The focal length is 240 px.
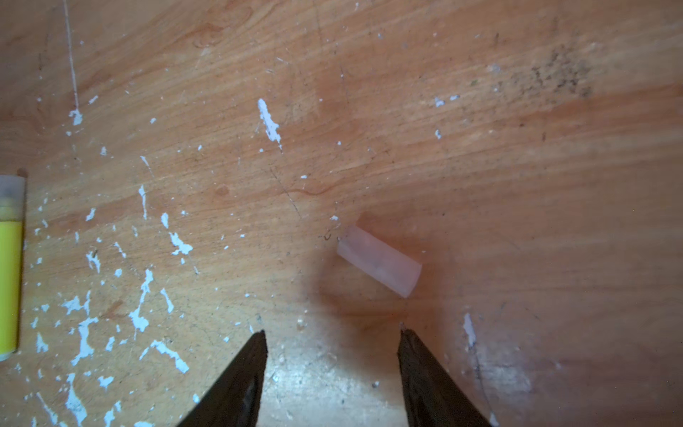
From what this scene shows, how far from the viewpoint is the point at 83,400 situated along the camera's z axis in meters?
0.163

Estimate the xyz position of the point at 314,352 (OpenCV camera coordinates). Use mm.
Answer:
(-10, 68, 119)

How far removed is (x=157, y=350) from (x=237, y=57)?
0.178 m

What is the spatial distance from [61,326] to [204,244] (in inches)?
5.52

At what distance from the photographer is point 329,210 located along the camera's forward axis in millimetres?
123

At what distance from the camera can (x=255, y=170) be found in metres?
0.138

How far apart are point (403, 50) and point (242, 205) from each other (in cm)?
11.6

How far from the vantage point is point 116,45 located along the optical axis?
0.602 feet

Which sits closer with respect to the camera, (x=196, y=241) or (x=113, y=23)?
(x=196, y=241)

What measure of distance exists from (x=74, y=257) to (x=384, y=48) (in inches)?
9.90

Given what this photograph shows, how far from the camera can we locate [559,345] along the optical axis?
0.303ft

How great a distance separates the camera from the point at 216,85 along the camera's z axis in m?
0.152

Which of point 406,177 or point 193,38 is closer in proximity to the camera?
point 406,177

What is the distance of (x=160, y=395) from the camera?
14.5 cm

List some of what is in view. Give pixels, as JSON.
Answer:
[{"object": "small clear plastic pen cap", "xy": [379, 266]}]

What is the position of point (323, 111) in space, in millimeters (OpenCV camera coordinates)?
(-5, -48, 129)

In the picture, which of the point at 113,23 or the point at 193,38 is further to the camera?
the point at 113,23

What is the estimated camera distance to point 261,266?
0.132m
